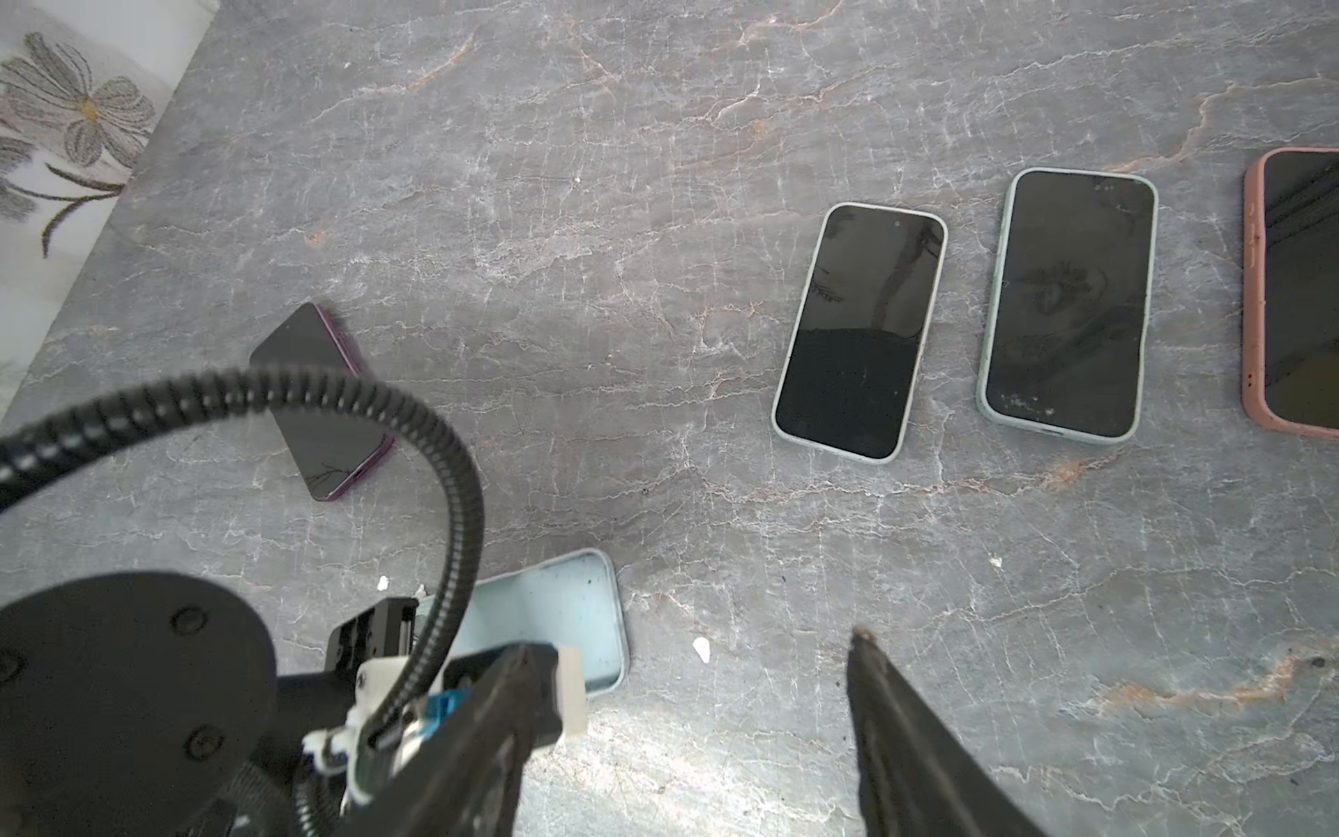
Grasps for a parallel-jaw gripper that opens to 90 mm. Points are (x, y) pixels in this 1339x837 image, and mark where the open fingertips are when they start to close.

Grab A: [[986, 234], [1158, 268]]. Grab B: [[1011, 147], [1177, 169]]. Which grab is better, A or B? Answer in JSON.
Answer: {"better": "A", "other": "misses"}

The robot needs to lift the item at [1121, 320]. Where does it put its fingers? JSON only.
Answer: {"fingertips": [[977, 287], [1156, 315]]}

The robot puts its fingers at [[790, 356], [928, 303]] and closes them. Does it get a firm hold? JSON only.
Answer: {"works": false, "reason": "too_narrow"}

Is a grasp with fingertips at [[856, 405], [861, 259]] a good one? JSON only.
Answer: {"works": false, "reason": "too_narrow"}

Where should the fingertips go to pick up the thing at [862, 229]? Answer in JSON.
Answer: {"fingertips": [[786, 312], [936, 347]]}

